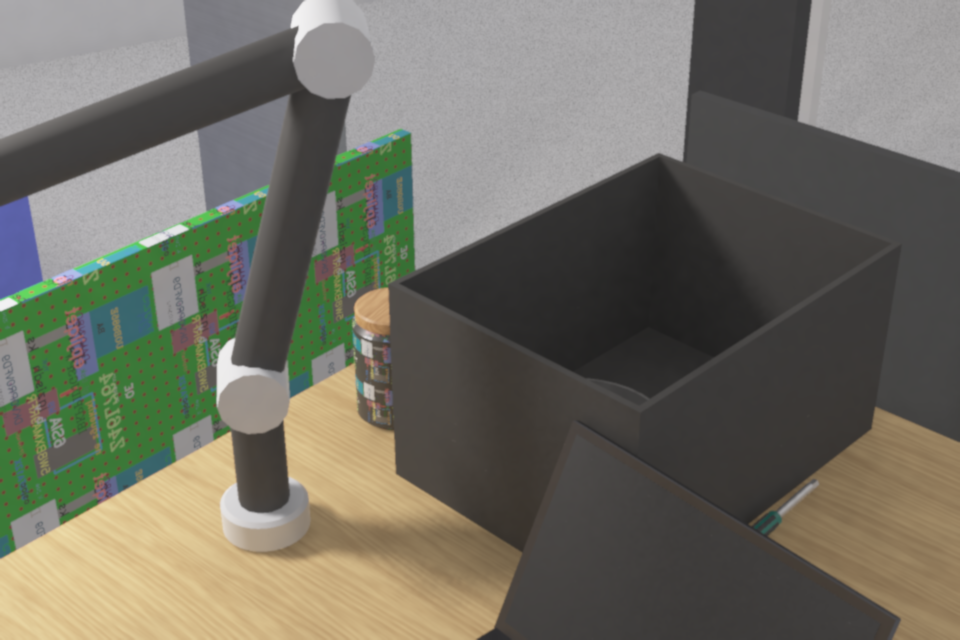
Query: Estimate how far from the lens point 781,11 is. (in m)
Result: 2.83 m.
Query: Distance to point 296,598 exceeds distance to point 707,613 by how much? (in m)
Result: 0.19 m.
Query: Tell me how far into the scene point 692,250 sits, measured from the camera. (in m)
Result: 1.63 m.
